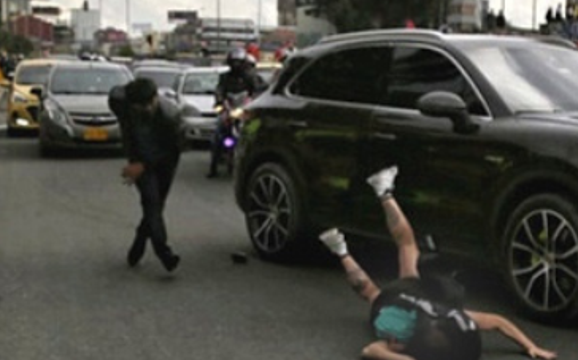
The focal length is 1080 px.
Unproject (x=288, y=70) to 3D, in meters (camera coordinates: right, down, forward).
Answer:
(0.00, -0.84, 8.27)

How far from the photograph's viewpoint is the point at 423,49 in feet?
23.3

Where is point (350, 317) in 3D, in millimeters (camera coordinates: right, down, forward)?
(355, 795, 6237)

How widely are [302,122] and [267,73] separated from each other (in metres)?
11.5

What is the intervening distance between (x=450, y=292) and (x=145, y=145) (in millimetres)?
3076

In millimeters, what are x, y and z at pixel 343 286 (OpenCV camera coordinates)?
(363, 699, 7116)

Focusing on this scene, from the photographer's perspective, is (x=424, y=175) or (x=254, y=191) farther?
(x=254, y=191)

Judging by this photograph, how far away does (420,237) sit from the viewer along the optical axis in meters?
6.66

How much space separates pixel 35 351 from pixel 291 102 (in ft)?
9.93

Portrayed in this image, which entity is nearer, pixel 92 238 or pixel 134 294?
pixel 134 294

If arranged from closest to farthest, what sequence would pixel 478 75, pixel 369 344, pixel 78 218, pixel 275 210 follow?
pixel 369 344, pixel 478 75, pixel 275 210, pixel 78 218

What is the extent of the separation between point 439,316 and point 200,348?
1270 millimetres

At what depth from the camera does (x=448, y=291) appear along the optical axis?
5.22 m

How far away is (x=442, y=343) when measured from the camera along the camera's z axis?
5.16 meters

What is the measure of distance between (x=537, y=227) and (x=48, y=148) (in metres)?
12.1

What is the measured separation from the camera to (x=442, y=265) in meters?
7.08

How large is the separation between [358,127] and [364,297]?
70.6 inches

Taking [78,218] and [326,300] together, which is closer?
[326,300]

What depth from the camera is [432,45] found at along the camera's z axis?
7.02 metres

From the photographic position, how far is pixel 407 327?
5.26 m

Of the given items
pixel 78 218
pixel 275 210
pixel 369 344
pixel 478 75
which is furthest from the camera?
pixel 78 218

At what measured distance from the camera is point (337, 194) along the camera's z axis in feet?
24.2

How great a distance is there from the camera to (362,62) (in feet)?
24.7
